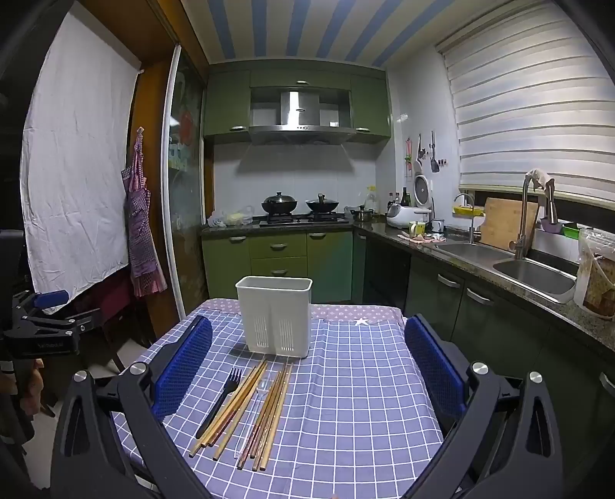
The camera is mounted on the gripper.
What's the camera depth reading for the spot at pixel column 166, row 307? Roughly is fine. 1.4 m, roughly.
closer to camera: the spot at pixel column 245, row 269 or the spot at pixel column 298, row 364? Should be the spot at pixel column 298, row 364.
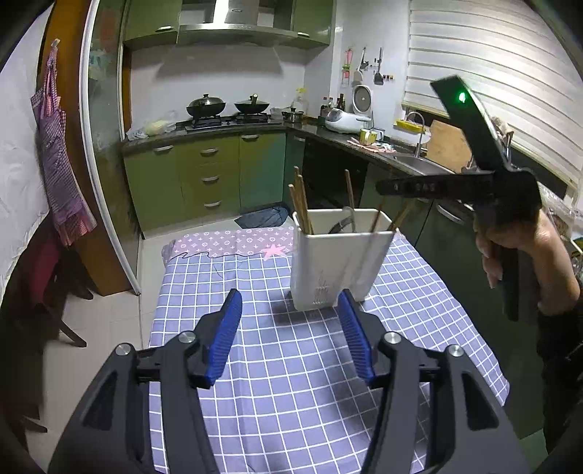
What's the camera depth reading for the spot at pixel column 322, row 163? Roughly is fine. 1.4 m, roughly.
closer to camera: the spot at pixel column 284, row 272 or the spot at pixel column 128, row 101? Should be the spot at pixel column 284, row 272.
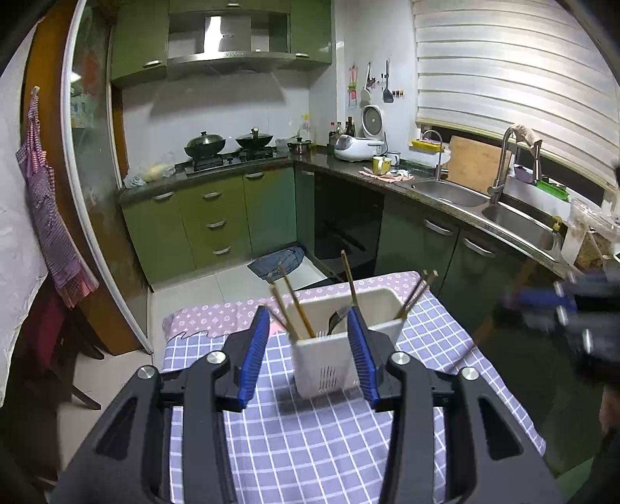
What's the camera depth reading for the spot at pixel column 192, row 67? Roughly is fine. 1.1 m, roughly.
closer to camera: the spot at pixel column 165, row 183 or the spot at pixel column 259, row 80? Should be the spot at pixel column 165, row 183.
